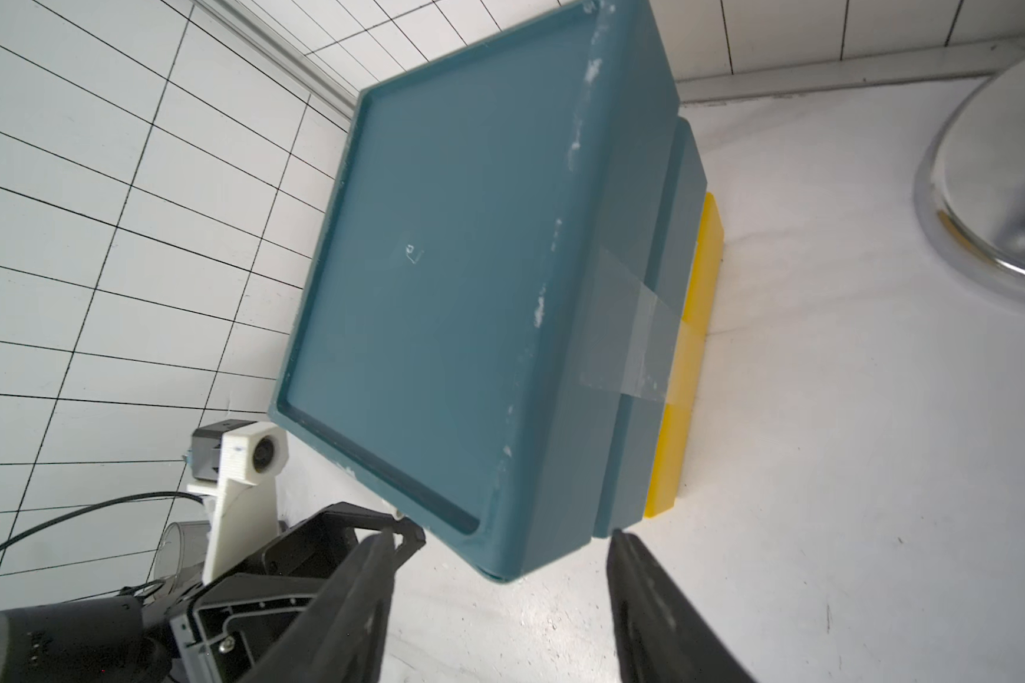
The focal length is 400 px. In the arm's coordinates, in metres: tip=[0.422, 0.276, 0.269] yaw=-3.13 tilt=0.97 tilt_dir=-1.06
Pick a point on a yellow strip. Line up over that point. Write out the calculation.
Yellow strip: pixel (709, 242)
Spot straight below the gripper: (700, 509)
Error right in the picture ≈ 0.040 m
Error up in the picture ≈ 0.170 m
Picture right, in the arm's axes = (cos(yaw), sin(yaw)) = (cos(-3.13), sin(-3.13)) = (-1.000, -0.012)
Picture up, in the arm's axes = (-sin(yaw), cos(yaw)) = (0.012, -1.000)
Move = error right × picture right + error up × picture up = 0.040 × (-1.000, -0.012) + 0.170 × (0.012, -1.000) = (-0.038, -0.170) m
Target = tip + move = (0.422, 0.276) + (-0.038, -0.170) = (0.384, 0.106) m
Length of the move = √((-0.038)² + (-0.170)²) = 0.174 m
Lined up already (within 0.02 m)? 0.174 ≥ 0.02, so no
